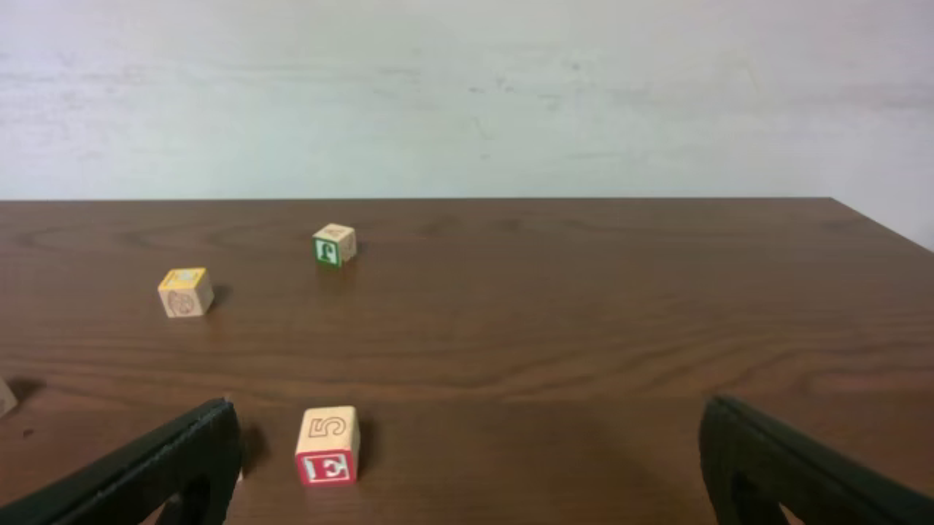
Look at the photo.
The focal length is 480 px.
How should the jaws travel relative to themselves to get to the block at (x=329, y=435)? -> left: 7.5 centimeters, down: 12.5 centimeters, forward: 12.5 centimeters
